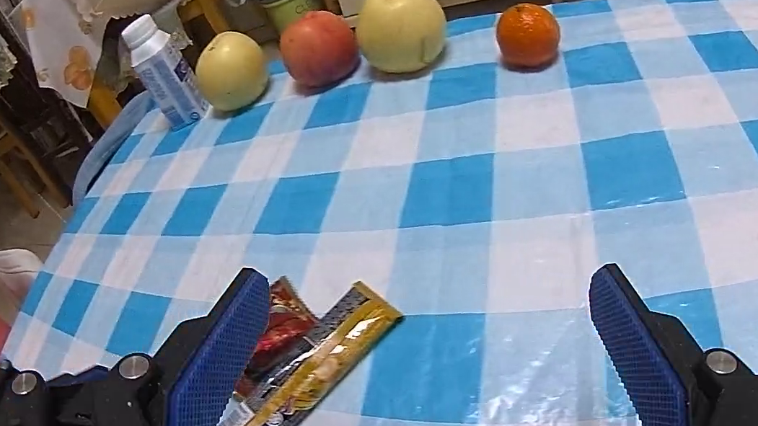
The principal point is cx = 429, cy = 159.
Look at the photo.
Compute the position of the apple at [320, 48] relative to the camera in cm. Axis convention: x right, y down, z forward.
(-10.3, -9.5, 38.6)
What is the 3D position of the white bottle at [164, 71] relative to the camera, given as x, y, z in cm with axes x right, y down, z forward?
(-29.3, -8.9, 41.2)
